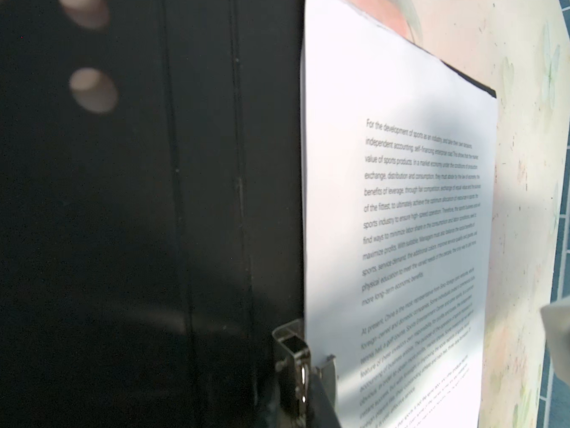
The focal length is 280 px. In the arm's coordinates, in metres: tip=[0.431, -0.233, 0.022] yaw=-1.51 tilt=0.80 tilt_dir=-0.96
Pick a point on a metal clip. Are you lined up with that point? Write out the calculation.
Metal clip: at (291, 360)
Where the gripper would land, going straight down: (276, 376)
Gap right in the picture: about -0.005 m, ignoring height (the point only appears right of the landing spot because of the viewpoint)
Gap up in the picture: about 0.012 m
Picture right, in the arm's axes = (cos(yaw), sin(yaw)) = (cos(-1.51), sin(-1.51)) = (0.061, -0.998)
Picture up, in the arm's axes = (-sin(yaw), cos(yaw)) = (0.998, 0.061)
Move = gap right * picture right + gap up * picture up = -0.005 * (0.061, -0.998) + 0.012 * (0.998, 0.061) = (0.012, 0.006) m
Target = tip + move = (0.431, -0.233) + (0.012, 0.006) = (0.443, -0.227) m
Distance to move = sqrt(0.012^2 + 0.006^2) = 0.013 m
Lined up (within 0.02 m)? 0.013 < 0.02, so yes
